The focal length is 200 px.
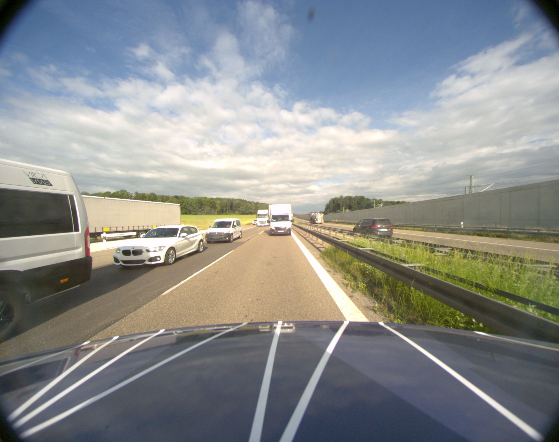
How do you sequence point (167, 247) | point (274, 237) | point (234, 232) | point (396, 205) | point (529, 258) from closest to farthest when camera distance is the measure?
point (167, 247), point (529, 258), point (234, 232), point (274, 237), point (396, 205)

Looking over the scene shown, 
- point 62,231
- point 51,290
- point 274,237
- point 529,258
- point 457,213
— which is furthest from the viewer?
point 457,213

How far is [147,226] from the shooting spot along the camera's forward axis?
21814 mm

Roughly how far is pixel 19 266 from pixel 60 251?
0.54 meters

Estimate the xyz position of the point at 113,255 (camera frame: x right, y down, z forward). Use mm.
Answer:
(-5560, 1084, 6526)

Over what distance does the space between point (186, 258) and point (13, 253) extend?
20.7ft

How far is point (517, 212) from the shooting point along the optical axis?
820 inches

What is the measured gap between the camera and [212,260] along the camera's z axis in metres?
8.48

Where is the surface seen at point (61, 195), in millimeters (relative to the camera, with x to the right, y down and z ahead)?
(-3817, -474, 3413)

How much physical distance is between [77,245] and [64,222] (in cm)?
45

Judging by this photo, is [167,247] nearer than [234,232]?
Yes

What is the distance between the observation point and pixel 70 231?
11.4 ft

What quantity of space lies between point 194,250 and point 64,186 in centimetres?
592

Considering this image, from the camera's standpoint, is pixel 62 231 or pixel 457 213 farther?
pixel 457 213

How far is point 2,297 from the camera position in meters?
2.76

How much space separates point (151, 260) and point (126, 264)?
76 centimetres

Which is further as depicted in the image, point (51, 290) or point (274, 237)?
point (274, 237)

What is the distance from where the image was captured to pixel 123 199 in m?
19.4

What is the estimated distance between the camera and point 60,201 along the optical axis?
3.38m

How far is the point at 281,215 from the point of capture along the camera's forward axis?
19.2 metres

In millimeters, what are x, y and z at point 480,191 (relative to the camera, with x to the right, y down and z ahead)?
(25040, -3904, 24539)

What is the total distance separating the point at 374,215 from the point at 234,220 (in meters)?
45.8

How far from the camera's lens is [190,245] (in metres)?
8.56
